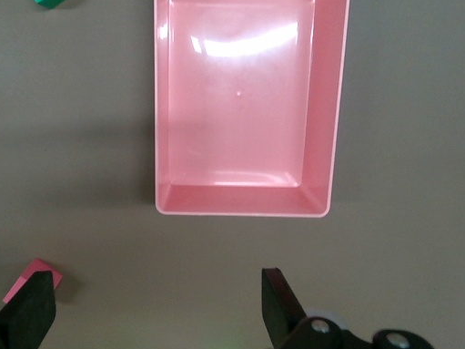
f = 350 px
Is the shallow pink plastic tray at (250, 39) located at the right of the gripper, in this picture? Write 1 for yes and 0 for no.
1
how far is the shallow pink plastic tray in front of gripper along the direction its pointing
[cm] Leave out the unit.
39.4
Q: Based on the wrist camera image, which vertical direction must the end effector shift to point directly at the shallow pink plastic tray?
up
